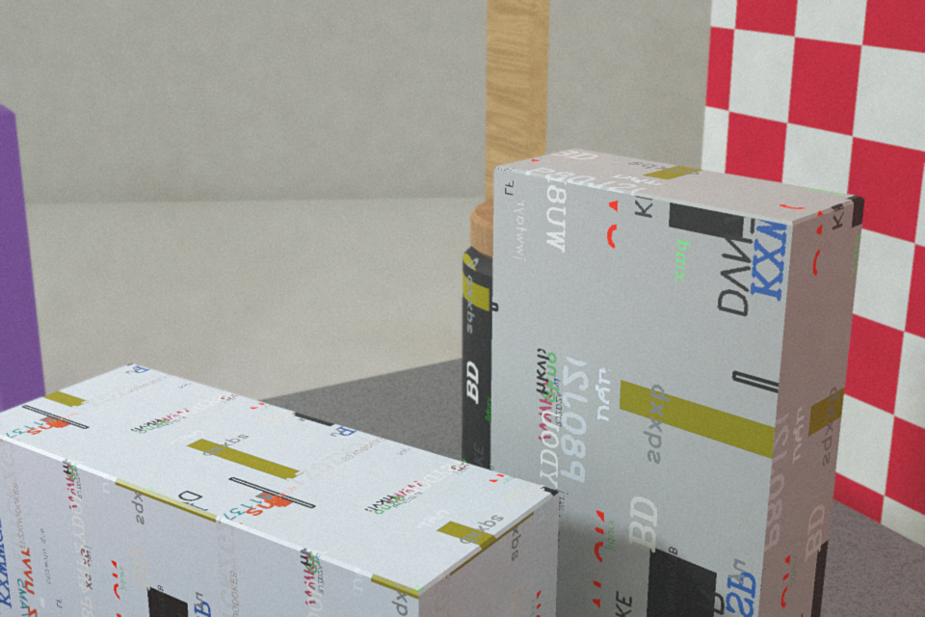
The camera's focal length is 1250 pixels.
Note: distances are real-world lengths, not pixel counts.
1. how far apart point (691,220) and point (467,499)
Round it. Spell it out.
nine centimetres
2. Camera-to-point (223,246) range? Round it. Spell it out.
three hundred thirty-six centimetres
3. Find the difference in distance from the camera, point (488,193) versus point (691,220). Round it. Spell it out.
two hundred twenty-five centimetres
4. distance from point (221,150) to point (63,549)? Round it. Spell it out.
three hundred fifty-five centimetres
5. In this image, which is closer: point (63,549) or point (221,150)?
point (63,549)
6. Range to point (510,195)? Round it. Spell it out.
thirty-five centimetres
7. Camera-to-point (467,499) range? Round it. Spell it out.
thirty-three centimetres
